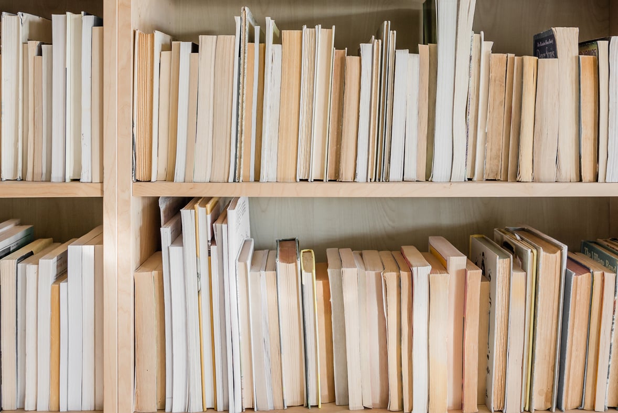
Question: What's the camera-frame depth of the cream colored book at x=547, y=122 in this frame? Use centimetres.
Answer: 78.8 cm.

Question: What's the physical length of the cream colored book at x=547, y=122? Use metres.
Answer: 0.158 m.

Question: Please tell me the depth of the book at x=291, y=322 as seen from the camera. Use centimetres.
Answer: 82.2 cm.

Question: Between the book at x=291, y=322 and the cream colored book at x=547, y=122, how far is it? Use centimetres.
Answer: 42.3 cm.

